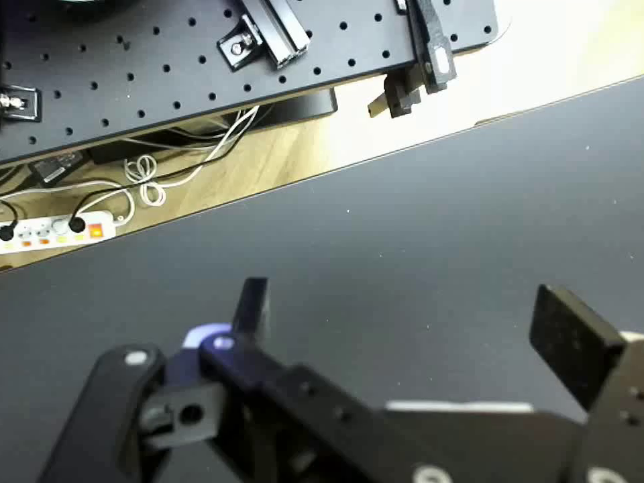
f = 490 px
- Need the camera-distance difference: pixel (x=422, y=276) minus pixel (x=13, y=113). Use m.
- 0.132 m.
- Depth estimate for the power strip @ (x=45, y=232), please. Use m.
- 1.217 m.
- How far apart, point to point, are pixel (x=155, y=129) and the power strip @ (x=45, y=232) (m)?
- 0.953 m.
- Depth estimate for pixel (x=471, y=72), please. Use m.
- 1.361 m.
